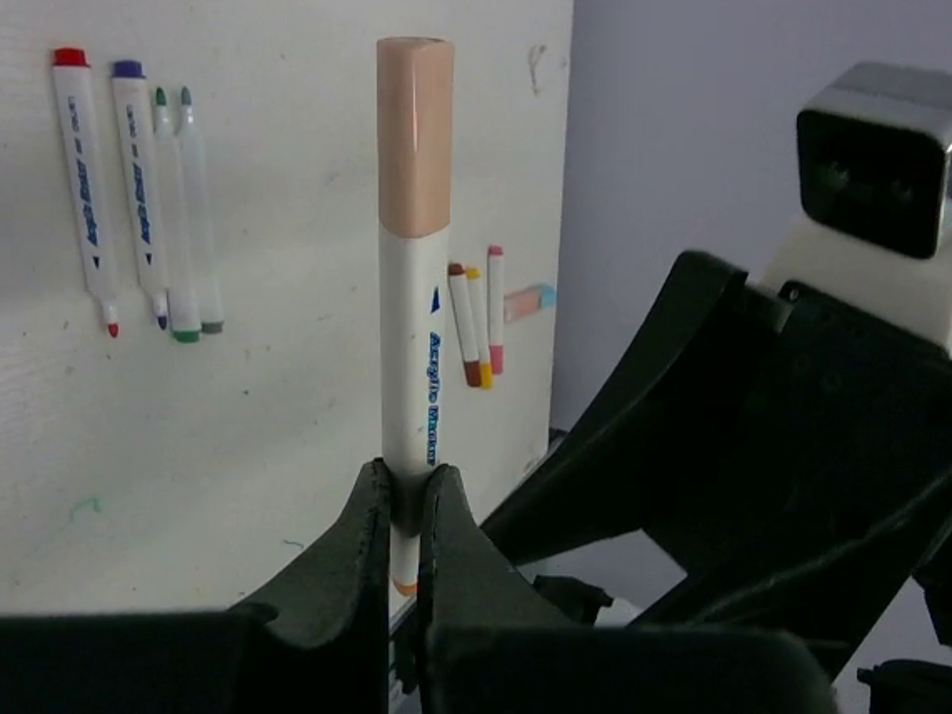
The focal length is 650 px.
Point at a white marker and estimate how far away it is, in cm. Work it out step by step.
Location: (70, 60)
Opposite edges: (68, 49), (105, 323)
Size in the image = √((105 − 68)² + (323 − 49)²) = 276 px
Real size ≈ 10.5 cm
Distance from the camera = focal length × real size ÷ size in the image = 650 × 10.5 ÷ 276 = 24.7 cm
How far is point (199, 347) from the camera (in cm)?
31.9
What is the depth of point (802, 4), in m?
0.60
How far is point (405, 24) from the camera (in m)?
0.42
